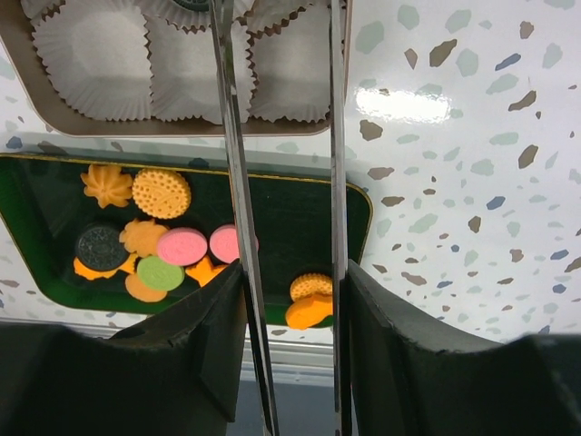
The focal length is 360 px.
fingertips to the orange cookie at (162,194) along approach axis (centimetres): 12
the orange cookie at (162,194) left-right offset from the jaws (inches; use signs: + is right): -4
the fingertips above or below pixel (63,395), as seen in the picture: above
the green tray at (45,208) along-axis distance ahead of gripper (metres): 0.13
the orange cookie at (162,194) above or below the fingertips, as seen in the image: above
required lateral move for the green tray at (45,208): left
